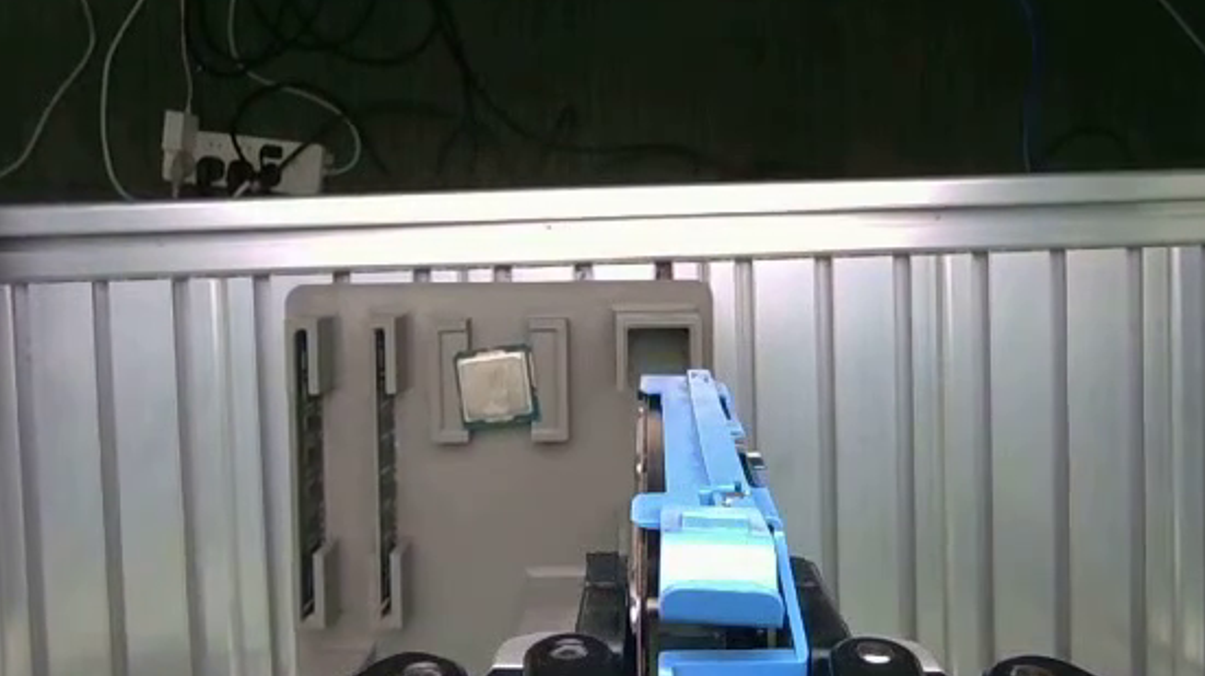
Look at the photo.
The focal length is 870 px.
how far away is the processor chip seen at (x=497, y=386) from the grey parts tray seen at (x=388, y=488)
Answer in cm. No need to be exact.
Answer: Straight line: 7 cm.
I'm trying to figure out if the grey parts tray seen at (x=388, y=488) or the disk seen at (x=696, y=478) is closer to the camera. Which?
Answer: The disk is closer.
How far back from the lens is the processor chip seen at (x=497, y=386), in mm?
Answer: The depth is 411 mm.
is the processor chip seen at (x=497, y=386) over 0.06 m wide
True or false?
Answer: false
